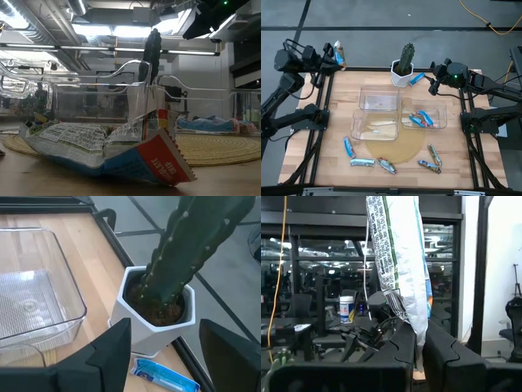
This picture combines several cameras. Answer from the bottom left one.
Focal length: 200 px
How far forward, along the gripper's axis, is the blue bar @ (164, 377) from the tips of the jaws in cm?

~19.2 cm

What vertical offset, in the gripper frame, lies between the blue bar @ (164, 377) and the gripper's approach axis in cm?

down by 20.7 cm

